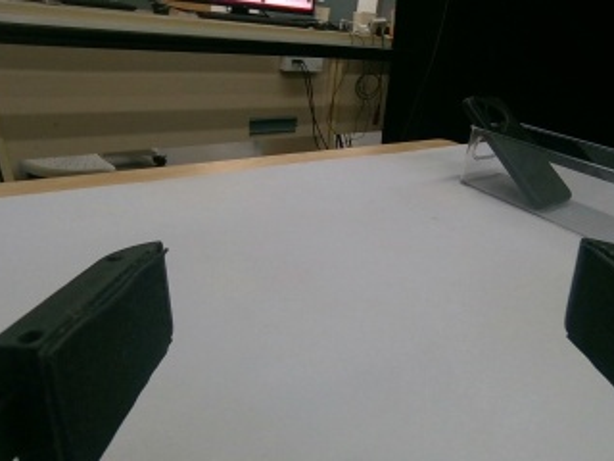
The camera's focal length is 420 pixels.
1. From where this photo was taken, how far away is pixel (129, 348) (inches)?
~2.9 inches
2. When you look at this picture and think about how far things are from the camera, which would you say is nearer, the case @ (519, 160) or the tray @ (609, 193)?
The tray
3. What's the depth to pixel (340, 394) (inches)?
~8.3 inches
4. In this image, which is closer: pixel (33, 291) or pixel (300, 402)?
Pixel (300, 402)
5. Compute the depth of pixel (484, 306) in camera coordinates. In inches, please.
~11.4 inches
